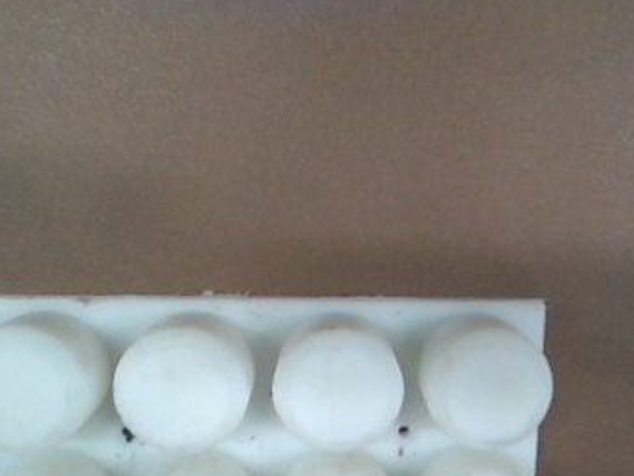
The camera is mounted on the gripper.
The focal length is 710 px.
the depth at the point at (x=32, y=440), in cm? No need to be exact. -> 15cm.
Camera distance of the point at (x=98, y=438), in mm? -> 164mm.
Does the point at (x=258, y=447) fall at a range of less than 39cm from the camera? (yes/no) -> Yes.
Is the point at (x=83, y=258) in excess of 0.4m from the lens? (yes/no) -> No.
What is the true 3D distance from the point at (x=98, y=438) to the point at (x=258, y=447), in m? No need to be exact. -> 0.04m.
